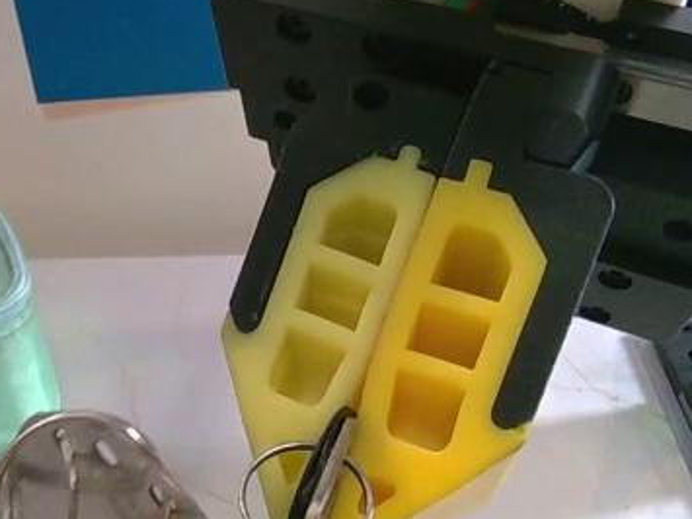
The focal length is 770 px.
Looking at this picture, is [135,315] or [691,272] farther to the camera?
[135,315]

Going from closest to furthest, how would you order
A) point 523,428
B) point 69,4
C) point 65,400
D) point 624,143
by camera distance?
point 523,428 < point 624,143 < point 65,400 < point 69,4

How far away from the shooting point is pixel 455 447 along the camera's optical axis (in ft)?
0.374

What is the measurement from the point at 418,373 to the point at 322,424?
0.66 inches

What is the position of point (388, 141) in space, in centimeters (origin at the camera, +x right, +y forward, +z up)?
(0.7, 12.9, 1.9)

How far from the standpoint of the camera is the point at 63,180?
0.746 m

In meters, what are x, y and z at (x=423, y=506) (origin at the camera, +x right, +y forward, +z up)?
(0.012, 0.113, -0.037)

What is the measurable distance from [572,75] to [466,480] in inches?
2.55

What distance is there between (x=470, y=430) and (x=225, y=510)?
29.1 centimetres

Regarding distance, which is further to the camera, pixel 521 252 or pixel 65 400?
pixel 65 400

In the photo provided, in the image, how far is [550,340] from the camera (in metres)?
0.116

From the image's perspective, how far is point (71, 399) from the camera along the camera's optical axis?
47.4 centimetres

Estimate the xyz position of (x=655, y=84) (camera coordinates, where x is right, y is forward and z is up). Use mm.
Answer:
(50, 133, 28)

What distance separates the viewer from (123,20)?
0.681 metres

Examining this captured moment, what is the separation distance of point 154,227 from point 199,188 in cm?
6.5

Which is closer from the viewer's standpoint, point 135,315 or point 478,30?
point 478,30

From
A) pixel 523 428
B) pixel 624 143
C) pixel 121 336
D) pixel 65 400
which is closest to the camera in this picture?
pixel 523 428

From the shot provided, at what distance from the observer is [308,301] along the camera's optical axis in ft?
0.419

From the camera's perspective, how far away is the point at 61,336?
0.551 m

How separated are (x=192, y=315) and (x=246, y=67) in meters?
0.435

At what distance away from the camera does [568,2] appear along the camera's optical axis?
13.9 cm

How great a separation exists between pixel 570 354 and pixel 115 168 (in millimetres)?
461

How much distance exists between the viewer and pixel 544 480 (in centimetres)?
38.7
